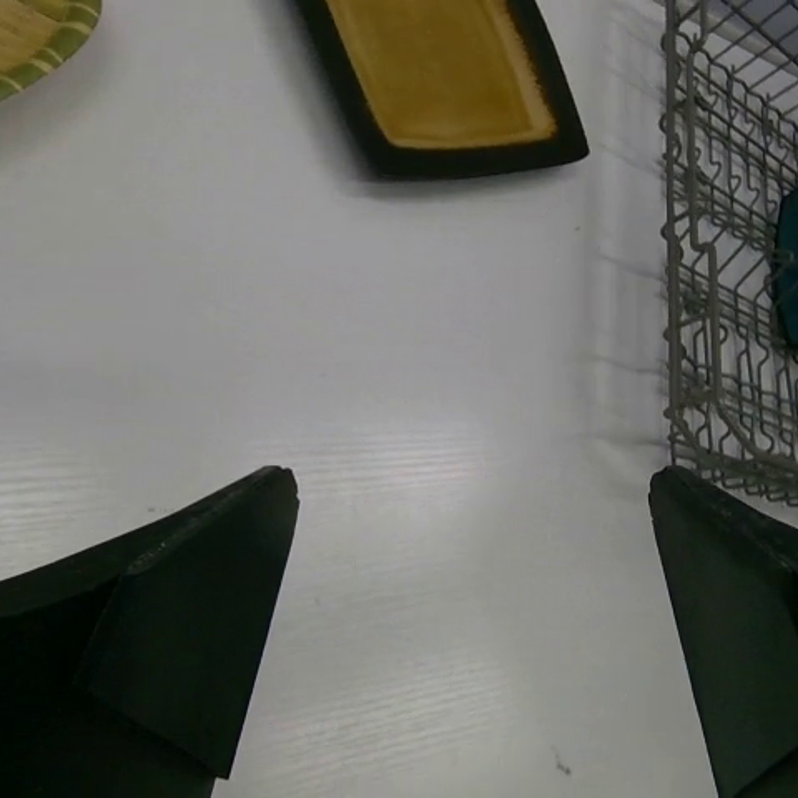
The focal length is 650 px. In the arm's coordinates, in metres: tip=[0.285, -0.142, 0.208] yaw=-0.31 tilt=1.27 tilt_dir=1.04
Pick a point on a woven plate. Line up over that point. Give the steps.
Woven plate: pixel (15, 40)
Where the gripper would land: (244, 550)
Error right in the picture ≈ -0.127 m
Error up in the picture ≈ 0.209 m
Picture right, in the arm's axes = (cos(yaw), sin(yaw)) = (cos(-0.31), sin(-0.31)) = (0.952, -0.305)
Picture up, in the arm's axes = (-sin(yaw), cos(yaw)) = (0.305, 0.952)
Move = error right × picture right + error up × picture up = -0.127 × (0.952, -0.305) + 0.209 × (0.305, 0.952) = (-0.057, 0.238) m
Target = tip + move = (0.285, -0.142) + (-0.057, 0.238) = (0.228, 0.096) m
Distance to move = √((-0.057)² + 0.238²) = 0.245 m
Lined up before moving (within 0.02 m)? 0.245 ≥ 0.02, so no
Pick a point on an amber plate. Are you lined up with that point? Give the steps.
Amber plate: pixel (499, 115)
Where the gripper would land: (244, 550)
Error right in the picture ≈ 0.135 m
Error up in the picture ≈ 0.305 m
Picture right, in the arm's axes = (cos(yaw), sin(yaw)) = (cos(-0.31), sin(-0.31)) = (0.952, -0.305)
Picture up, in the arm's axes = (-sin(yaw), cos(yaw)) = (0.305, 0.952)
Move = error right × picture right + error up × picture up = 0.135 × (0.952, -0.305) + 0.305 × (0.305, 0.952) = (0.222, 0.249) m
Target = tip + move = (0.285, -0.142) + (0.222, 0.249) = (0.507, 0.107) m
Distance to move = √(0.222² + 0.249²) = 0.334 m
Lined up (within 0.02 m)? 0.334 ≥ 0.02, so no
